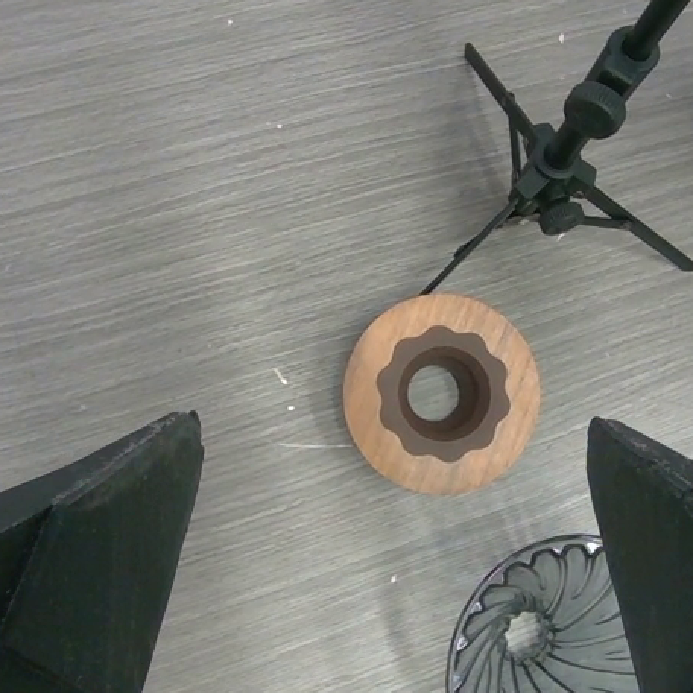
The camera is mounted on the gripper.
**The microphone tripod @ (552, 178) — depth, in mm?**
Its depth is about 309mm.

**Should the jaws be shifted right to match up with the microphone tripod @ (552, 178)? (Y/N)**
Y

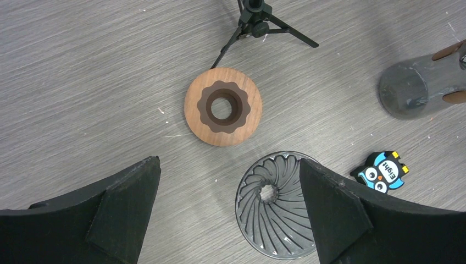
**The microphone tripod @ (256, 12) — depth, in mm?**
Its depth is about 273mm.

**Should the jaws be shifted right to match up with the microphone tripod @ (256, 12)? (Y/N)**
Y

